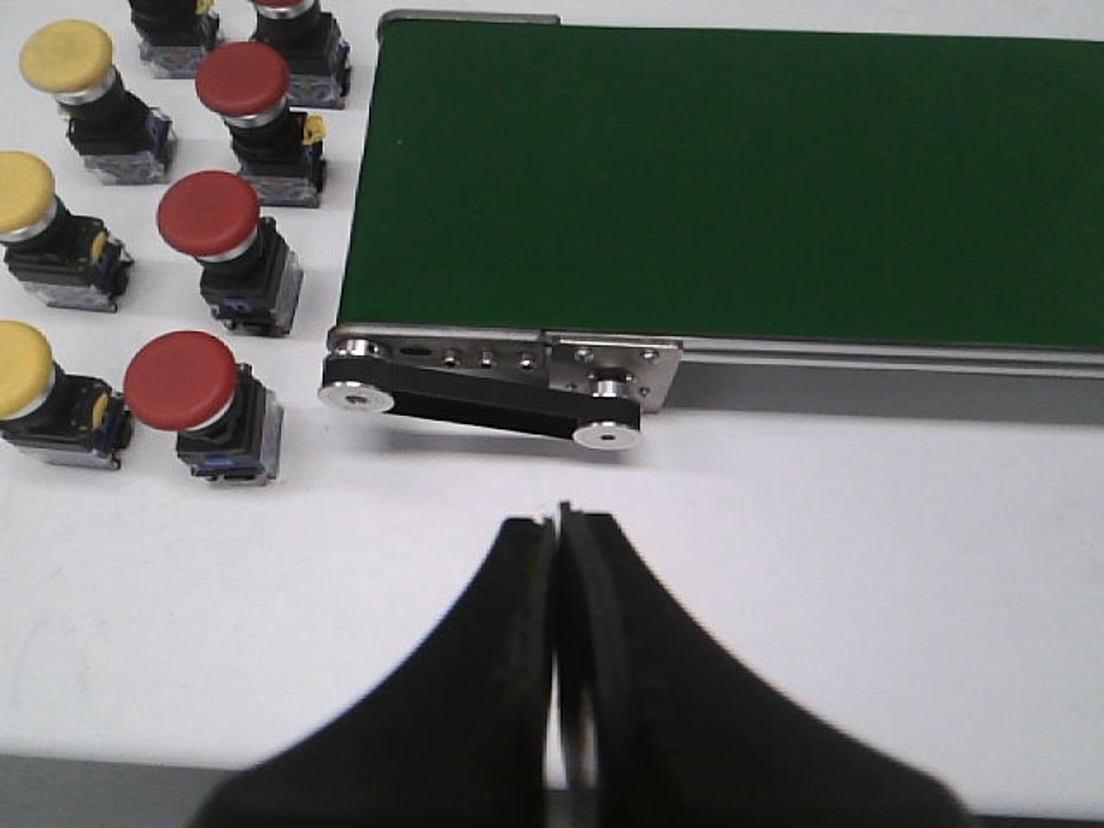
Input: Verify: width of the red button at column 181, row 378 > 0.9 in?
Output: yes
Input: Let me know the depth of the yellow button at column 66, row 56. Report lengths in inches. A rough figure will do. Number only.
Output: 14
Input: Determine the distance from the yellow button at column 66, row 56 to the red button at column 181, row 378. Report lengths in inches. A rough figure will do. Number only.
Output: 6
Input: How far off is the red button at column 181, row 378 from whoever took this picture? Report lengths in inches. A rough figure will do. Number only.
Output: 12
